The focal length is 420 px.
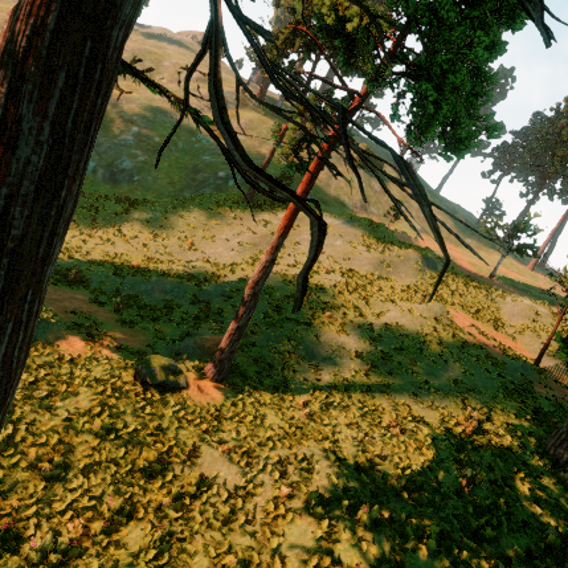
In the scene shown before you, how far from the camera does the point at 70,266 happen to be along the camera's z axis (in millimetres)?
24173

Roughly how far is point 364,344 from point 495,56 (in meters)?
13.1

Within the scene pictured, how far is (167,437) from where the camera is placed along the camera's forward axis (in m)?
13.5

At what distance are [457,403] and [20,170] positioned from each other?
54.8ft

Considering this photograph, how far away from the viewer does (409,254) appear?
1224 inches

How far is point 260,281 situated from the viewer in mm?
15805

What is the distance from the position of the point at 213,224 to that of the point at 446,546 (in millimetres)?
26456

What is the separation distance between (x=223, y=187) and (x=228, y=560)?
1308 inches

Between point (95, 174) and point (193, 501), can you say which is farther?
point (95, 174)

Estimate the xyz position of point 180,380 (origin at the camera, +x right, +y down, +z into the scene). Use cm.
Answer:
(-354, 330, 1571)

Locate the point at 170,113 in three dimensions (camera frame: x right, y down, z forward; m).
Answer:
(-12.93, -19.76, 48.21)

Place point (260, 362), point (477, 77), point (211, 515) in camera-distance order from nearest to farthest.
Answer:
point (211, 515)
point (477, 77)
point (260, 362)

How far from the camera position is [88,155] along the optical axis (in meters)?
5.90

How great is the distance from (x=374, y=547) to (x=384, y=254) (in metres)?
21.6

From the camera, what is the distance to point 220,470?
12978 mm

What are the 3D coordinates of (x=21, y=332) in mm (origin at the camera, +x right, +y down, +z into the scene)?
(-3670, 647, 6464)

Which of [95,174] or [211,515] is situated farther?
[95,174]

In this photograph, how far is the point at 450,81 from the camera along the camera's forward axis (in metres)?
12.1

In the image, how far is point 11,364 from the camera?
21.6ft

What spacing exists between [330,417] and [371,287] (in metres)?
12.1

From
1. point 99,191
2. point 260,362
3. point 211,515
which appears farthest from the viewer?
point 99,191

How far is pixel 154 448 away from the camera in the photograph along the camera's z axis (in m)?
13.1

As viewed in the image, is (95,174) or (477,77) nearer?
(477,77)
